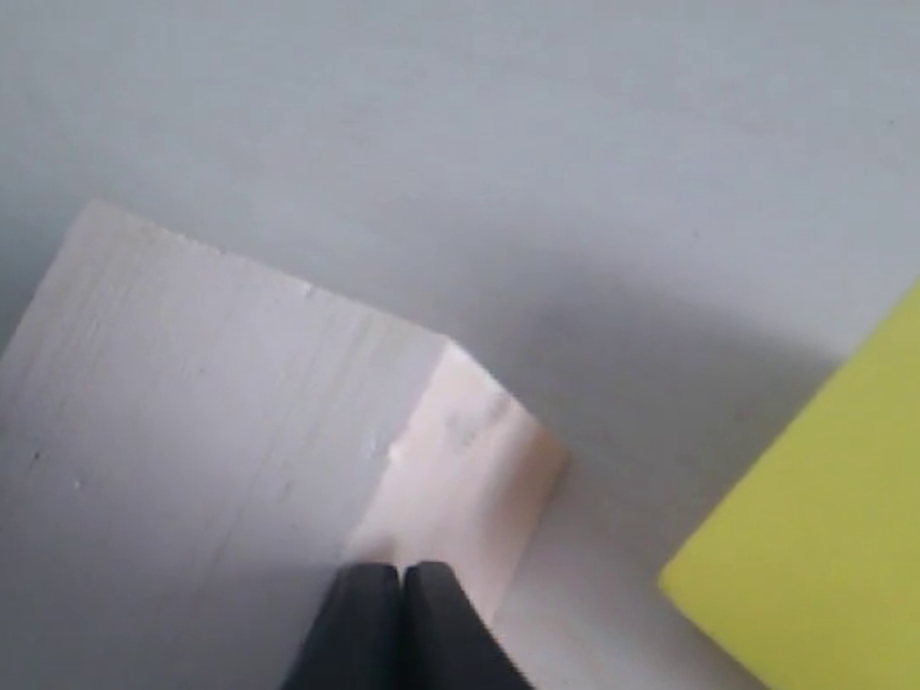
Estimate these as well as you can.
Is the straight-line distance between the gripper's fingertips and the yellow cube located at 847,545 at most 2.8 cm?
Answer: no
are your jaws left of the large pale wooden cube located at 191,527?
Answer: no
